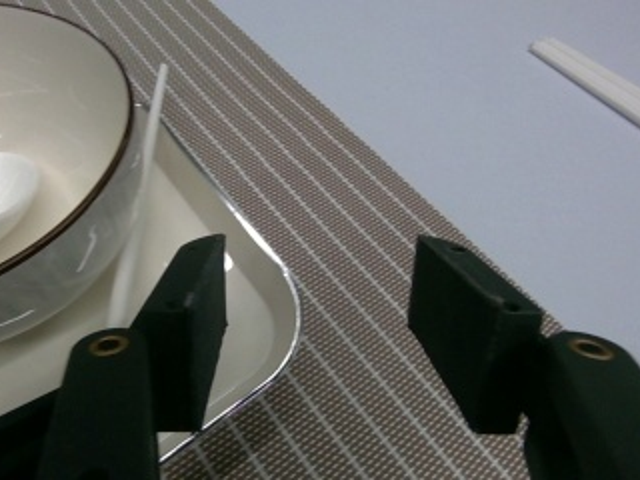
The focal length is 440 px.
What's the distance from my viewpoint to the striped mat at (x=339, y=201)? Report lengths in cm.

about 19.9 cm

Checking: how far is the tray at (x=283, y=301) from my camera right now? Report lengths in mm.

about 155 mm

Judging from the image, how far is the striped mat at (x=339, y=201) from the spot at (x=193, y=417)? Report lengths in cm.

about 13.9 cm

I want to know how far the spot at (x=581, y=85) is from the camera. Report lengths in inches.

about 10.9 in

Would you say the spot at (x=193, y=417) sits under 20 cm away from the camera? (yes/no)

yes

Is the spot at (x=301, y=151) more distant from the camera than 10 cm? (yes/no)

yes

